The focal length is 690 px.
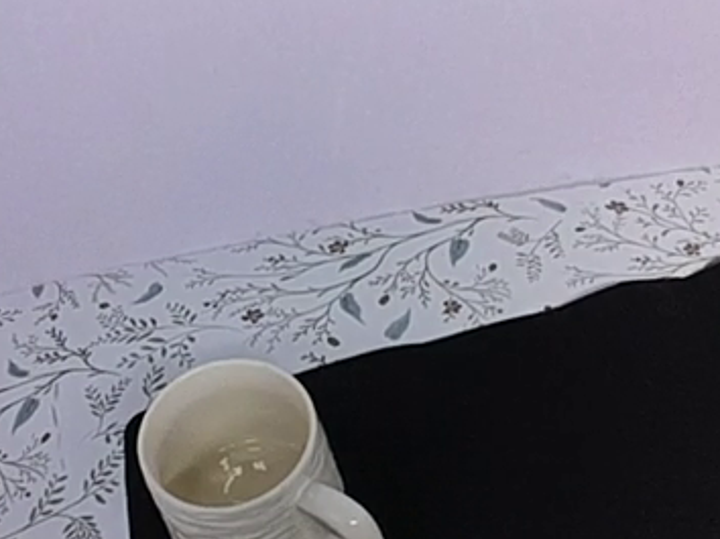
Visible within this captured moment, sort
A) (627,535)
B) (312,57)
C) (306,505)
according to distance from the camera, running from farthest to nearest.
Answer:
(312,57) > (627,535) > (306,505)

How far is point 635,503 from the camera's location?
0.357 metres

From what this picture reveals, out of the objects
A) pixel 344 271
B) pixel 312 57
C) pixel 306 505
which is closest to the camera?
pixel 306 505

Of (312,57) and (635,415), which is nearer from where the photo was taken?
(635,415)

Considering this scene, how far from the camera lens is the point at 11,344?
493mm

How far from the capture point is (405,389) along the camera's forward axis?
1.419 ft

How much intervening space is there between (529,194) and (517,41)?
0.142 meters

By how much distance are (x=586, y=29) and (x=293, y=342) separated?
319 millimetres

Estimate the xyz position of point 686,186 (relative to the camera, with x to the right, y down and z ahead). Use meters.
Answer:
(0.294, -0.079, 0.578)

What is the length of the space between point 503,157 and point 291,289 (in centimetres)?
20.3

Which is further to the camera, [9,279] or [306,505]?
[9,279]

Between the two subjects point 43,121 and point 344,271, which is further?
point 344,271

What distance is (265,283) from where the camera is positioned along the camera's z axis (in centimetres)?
52.0

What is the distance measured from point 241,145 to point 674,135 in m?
0.372

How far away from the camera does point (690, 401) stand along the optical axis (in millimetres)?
403

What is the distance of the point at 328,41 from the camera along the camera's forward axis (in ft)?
1.519

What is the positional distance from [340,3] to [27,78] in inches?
8.71

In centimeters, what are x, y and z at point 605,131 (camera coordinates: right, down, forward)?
(20.6, -11.9, 55.4)

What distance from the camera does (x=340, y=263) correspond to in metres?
0.531

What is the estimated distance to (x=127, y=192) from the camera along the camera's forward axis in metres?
0.507

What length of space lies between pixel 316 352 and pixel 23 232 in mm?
258

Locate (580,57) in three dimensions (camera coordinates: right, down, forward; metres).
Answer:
(0.169, -0.166, 0.503)

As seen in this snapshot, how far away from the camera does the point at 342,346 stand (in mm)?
468
